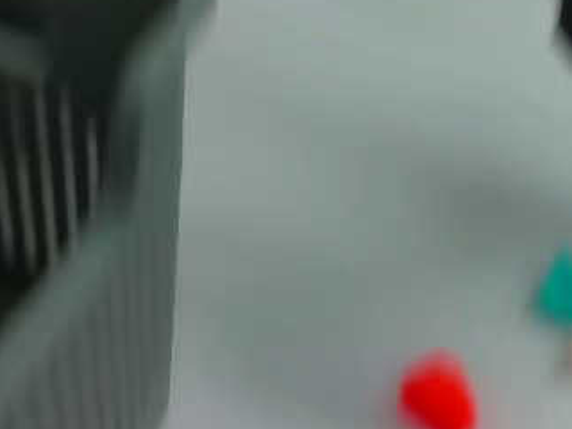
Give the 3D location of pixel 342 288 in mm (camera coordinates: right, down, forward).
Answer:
(24, 32, 465)

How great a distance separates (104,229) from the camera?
26.3 centimetres

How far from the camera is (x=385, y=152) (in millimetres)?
538

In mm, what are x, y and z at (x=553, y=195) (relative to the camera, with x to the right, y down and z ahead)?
(129, -9, 521)

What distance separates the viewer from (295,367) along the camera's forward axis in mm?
429

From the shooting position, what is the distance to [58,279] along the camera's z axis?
25.1 centimetres

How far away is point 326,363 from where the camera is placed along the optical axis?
0.431m

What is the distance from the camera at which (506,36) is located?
0.627 metres

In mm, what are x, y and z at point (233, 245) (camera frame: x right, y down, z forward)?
(-23, 14, 481)

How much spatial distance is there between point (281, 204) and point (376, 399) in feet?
0.393

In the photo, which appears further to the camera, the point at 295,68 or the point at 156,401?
the point at 295,68

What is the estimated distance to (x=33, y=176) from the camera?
385 mm

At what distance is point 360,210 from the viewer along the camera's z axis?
0.504 meters

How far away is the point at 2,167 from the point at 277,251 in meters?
0.135

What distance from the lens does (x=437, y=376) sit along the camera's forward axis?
40.4 centimetres

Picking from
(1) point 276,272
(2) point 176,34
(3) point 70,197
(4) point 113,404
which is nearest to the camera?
(2) point 176,34

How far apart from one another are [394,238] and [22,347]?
27.6 centimetres

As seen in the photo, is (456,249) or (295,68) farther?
(295,68)

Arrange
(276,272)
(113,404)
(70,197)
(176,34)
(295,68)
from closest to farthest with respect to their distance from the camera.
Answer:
(176,34), (113,404), (70,197), (276,272), (295,68)

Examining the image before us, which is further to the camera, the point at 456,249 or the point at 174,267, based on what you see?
the point at 456,249

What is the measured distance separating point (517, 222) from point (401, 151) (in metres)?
0.071

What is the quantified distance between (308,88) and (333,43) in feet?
0.156

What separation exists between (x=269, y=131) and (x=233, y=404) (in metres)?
0.174
